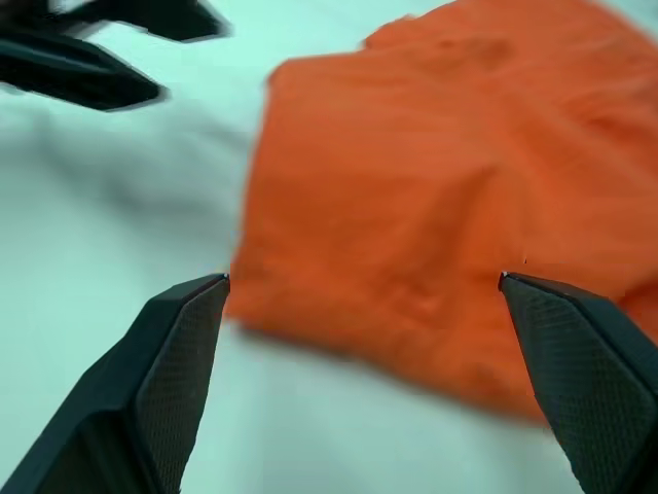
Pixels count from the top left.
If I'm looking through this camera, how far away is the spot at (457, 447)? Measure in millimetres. ~134 millimetres
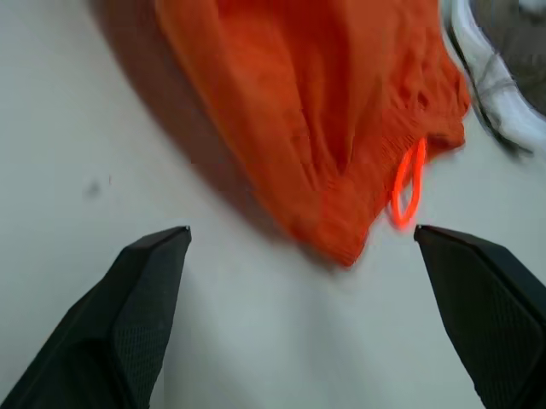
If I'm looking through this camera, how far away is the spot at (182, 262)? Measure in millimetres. ~95 millimetres
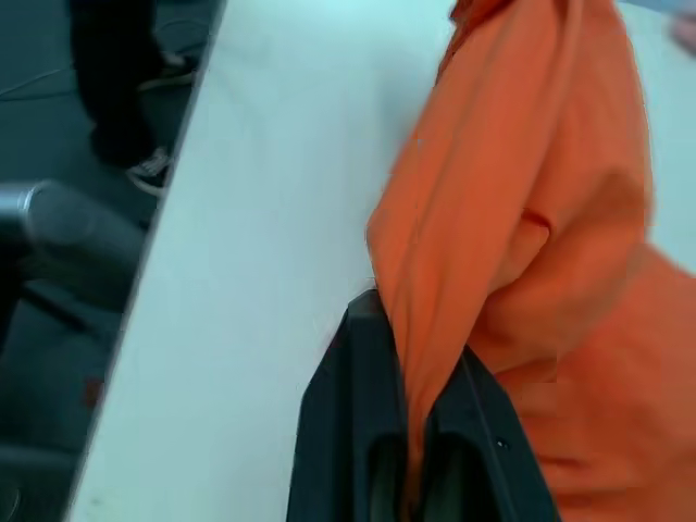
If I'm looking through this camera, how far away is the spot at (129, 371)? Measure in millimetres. ~230 millimetres
